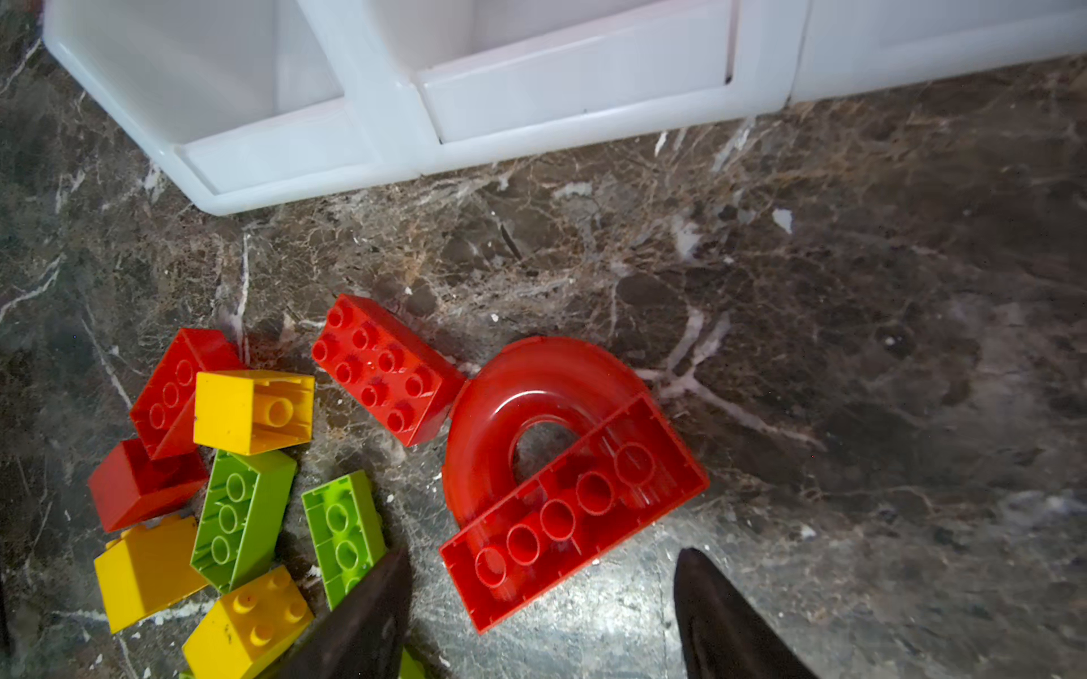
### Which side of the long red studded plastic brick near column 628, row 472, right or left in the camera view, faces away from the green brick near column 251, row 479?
Right.

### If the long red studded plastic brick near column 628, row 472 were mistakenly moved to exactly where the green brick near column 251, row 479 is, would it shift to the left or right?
Left.

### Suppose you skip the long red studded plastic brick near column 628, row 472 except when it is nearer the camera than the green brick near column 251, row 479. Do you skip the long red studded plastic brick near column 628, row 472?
No.

